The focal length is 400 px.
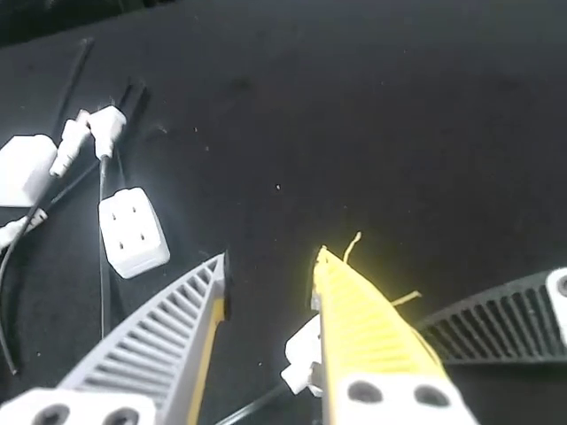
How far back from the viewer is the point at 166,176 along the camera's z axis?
0.287 m

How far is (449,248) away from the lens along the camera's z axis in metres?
0.237

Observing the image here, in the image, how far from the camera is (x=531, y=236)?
0.779ft

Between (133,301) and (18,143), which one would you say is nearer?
(133,301)

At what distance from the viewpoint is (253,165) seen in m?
0.291

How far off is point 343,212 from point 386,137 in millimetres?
76

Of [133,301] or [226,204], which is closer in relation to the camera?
[133,301]

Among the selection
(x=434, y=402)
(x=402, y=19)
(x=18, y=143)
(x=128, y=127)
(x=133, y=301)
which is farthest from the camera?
(x=402, y=19)

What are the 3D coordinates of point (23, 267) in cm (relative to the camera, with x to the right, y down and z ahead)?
(-14.9, 3.7, 24.2)

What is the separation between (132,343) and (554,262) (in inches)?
9.20

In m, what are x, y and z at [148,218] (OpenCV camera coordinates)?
(-0.072, 0.007, 0.235)

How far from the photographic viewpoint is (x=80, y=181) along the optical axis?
281 millimetres

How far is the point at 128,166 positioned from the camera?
29.3 cm

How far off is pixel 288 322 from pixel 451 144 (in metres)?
0.174

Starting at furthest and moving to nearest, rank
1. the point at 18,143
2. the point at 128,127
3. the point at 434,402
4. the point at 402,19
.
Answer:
the point at 402,19 → the point at 128,127 → the point at 18,143 → the point at 434,402

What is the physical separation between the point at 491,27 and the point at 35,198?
395mm

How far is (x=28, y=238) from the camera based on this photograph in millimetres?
255

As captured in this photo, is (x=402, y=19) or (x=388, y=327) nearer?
(x=388, y=327)

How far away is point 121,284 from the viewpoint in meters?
0.231

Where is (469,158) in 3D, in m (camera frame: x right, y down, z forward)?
(0.135, -0.033, 0.279)

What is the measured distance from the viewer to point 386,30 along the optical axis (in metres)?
0.374

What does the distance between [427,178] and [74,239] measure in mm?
231

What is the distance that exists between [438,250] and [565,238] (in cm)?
7.4
